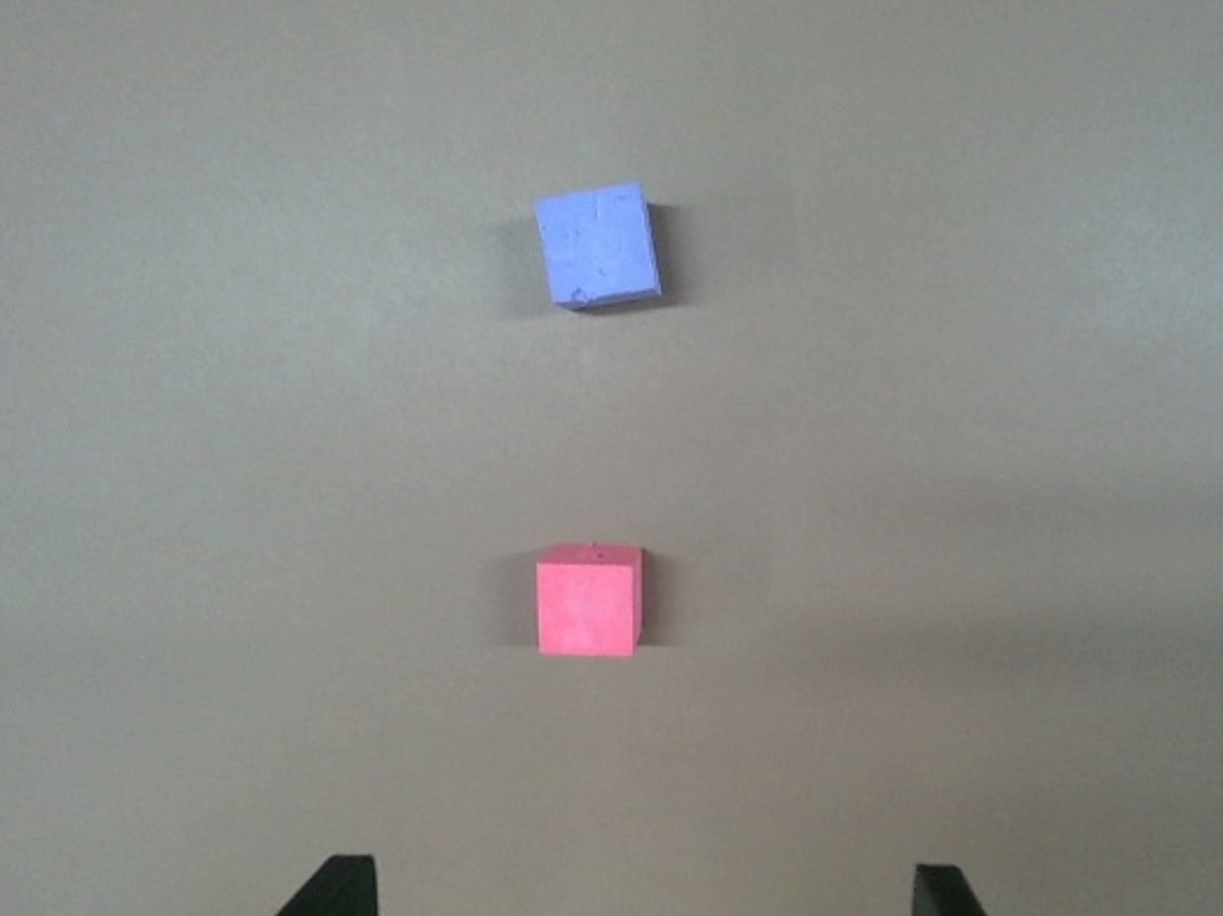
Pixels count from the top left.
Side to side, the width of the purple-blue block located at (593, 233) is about 0.062 metres.
